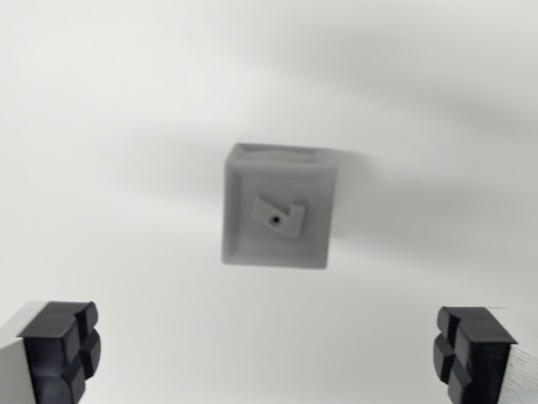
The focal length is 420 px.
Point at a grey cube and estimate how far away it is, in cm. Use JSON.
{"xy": [279, 197], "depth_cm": 20.7}
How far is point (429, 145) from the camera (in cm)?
25.3
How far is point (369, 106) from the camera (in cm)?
24.7
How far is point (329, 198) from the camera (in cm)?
20.8
